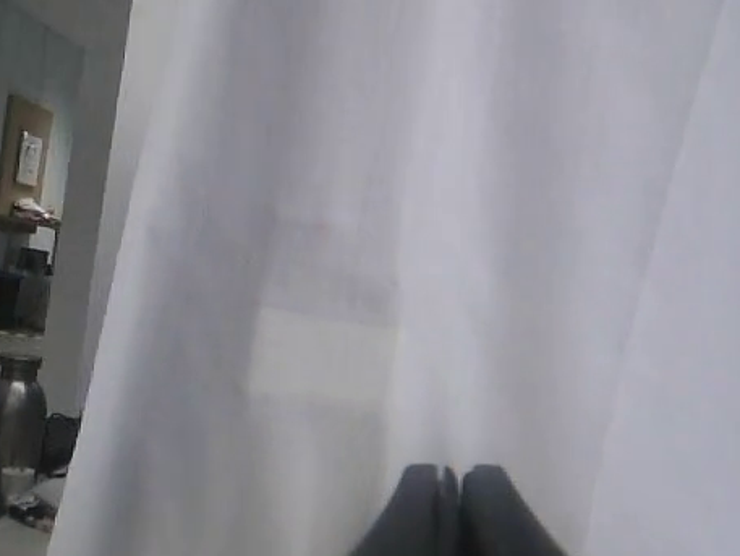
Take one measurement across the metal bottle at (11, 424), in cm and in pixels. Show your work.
Actual span ≈ 17.5 cm
Endpoints: (0, 498), (22, 354)
Span in the image = sqrt((22 - 0)^2 + (498 - 354)^2) = 146 px
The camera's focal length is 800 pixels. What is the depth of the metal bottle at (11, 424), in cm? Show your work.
Depth = focal length * actual span / span in the image = 800 * 17.5 / 146 = 95.9 cm
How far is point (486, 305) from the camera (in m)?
0.674
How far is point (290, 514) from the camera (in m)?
0.666
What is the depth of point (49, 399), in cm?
109.0
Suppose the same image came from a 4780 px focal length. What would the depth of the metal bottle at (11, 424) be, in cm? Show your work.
Depth = focal length * actual span / span in the image = 4780 * 17.5 / 146 = 572.9 cm
